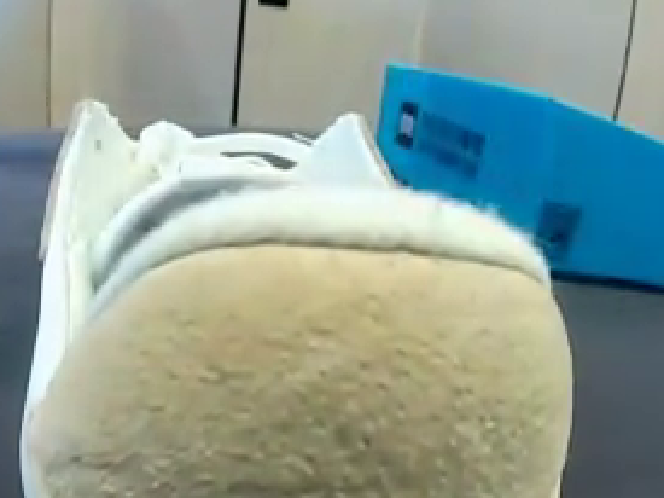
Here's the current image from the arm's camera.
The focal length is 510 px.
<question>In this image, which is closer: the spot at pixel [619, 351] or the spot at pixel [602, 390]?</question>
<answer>The spot at pixel [602, 390].</answer>
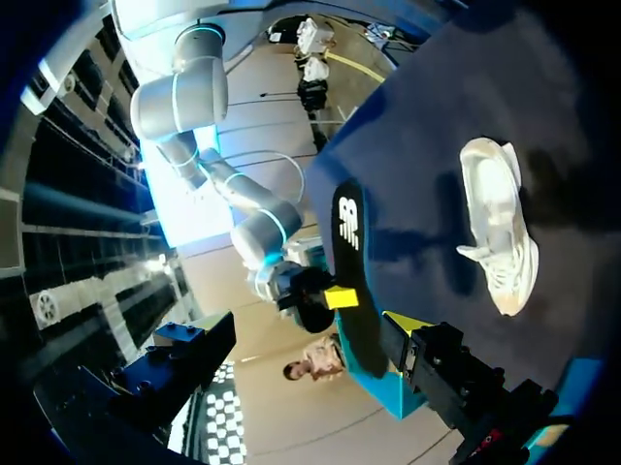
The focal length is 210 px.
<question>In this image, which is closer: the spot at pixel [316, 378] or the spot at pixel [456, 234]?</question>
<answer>The spot at pixel [456, 234].</answer>
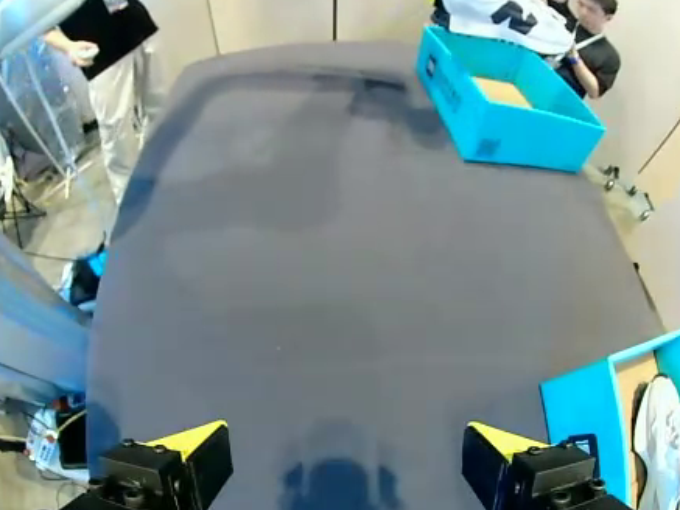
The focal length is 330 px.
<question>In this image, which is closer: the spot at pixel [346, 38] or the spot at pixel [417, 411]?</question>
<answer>The spot at pixel [417, 411].</answer>
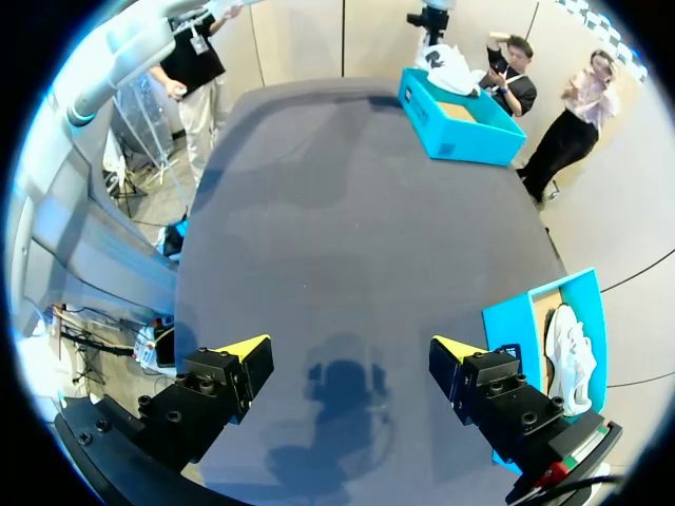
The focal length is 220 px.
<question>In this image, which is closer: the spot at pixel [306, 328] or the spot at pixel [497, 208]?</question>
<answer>The spot at pixel [306, 328].</answer>
